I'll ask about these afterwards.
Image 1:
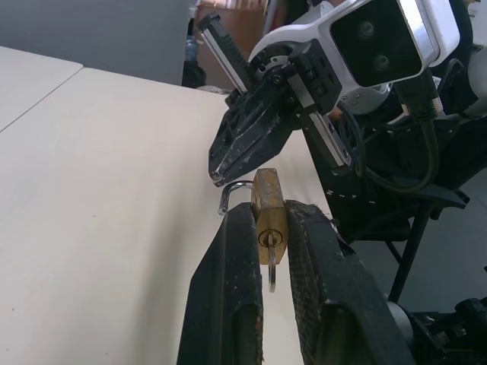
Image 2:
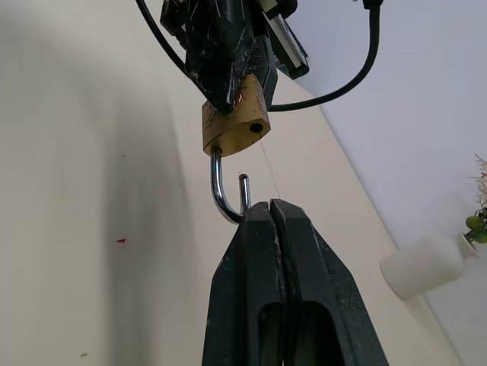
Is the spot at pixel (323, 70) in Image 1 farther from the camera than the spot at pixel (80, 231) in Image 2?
No
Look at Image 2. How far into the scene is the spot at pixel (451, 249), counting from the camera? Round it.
0.47 m
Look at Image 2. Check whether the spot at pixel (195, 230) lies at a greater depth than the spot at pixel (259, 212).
Yes
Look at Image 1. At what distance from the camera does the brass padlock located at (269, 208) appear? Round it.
0.09 m
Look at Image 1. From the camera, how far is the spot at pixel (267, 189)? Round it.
0.11 m
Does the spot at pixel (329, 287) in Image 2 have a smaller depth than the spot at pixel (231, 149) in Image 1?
Yes
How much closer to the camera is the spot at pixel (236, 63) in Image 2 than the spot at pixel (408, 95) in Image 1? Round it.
0.05 m
